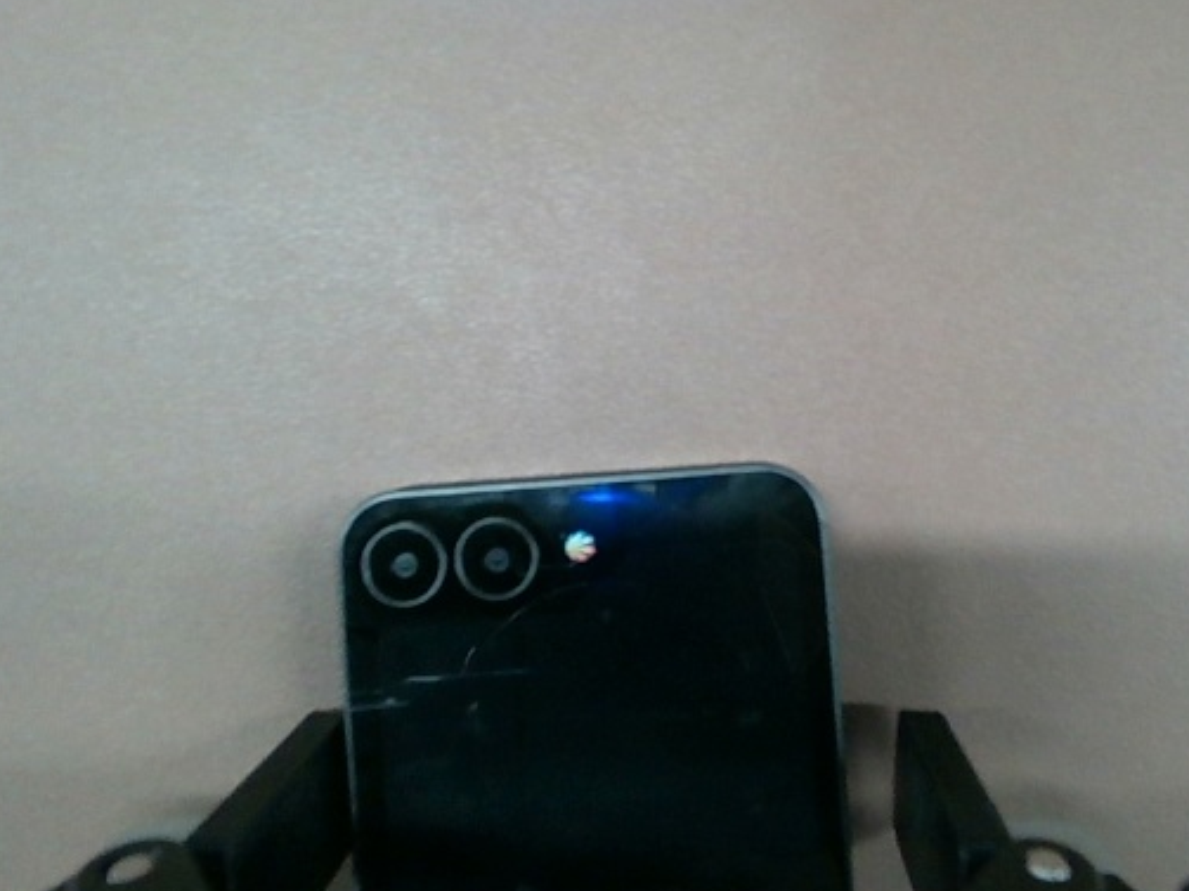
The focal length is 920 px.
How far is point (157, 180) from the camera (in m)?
0.148
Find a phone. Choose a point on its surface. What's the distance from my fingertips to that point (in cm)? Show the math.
Where the fingertips would meet: at (638, 733), depth ≈ 16.4 cm
Phone: at (594, 705), depth ≈ 13.4 cm
Ahead = object depth - fingertip depth = 13.4 - 16.4 = -3.0 cm
Right of the fingertips ≈ -0.4 cm
Down from the fingertips ≈ -1.5 cm
Distance = √(ahead² + right² + down²) = √((-3.0)² + (-0.4)² + (-1.5)²) = 3.4 cm
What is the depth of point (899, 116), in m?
0.156
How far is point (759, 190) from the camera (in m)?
0.154
